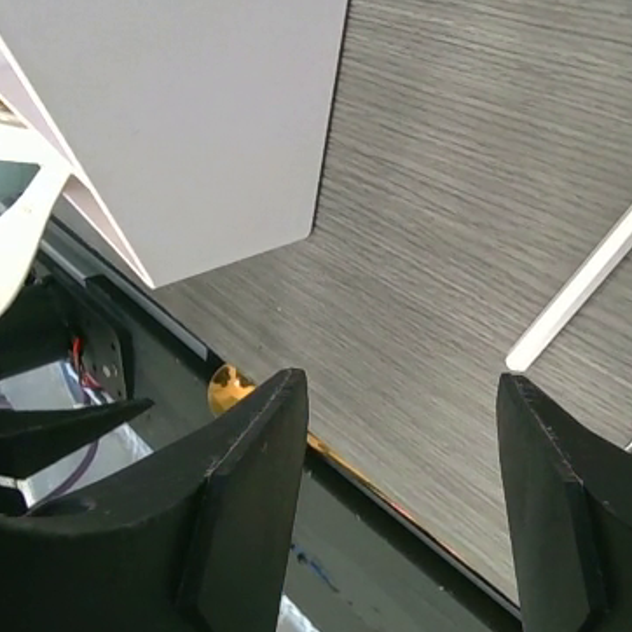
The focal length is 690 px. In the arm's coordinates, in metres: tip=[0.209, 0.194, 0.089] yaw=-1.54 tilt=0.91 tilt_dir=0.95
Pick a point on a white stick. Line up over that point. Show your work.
White stick: at (542, 336)
Spot straight below the gripper: (578, 300)
Gap right in the image ≈ -0.010 m
Gap up in the image ≈ -0.015 m
Image right, in the arm's axes = (cos(yaw), sin(yaw)) = (cos(-1.54), sin(-1.54)) = (0.031, -1.000)
Image up, in the arm's axes = (-sin(yaw), cos(yaw)) = (1.000, 0.031)
Move = gap right × image right + gap up × image up = -0.010 × (0.031, -1.000) + (-0.015) × (1.000, 0.031) = (-0.015, 0.010) m
Goal = tip + move = (0.209, 0.194) + (-0.015, 0.010) = (0.194, 0.204) m
Length of the move = √((-0.015)² + 0.010²) = 0.018 m
Lined up to begin with (within 0.02 m)? 0.018 < 0.02, so yes
